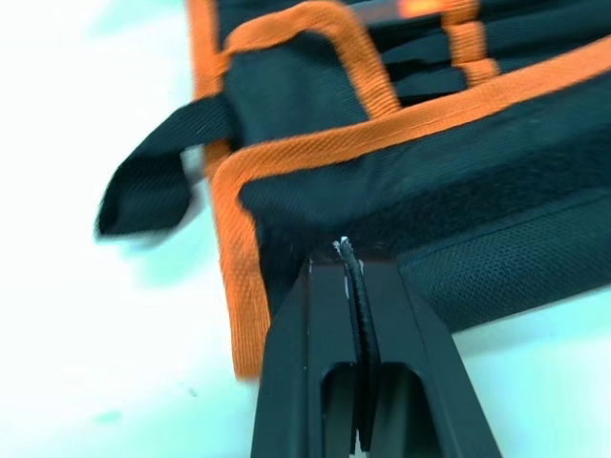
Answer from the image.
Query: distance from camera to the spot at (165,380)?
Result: 9.3 centimetres
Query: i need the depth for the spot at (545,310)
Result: 9.8 centimetres
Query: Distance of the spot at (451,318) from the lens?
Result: 9.2 centimetres
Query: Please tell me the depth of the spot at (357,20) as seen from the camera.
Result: 12.2 centimetres
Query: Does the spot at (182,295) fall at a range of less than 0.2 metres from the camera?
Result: Yes
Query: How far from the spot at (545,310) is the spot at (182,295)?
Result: 9.8 centimetres
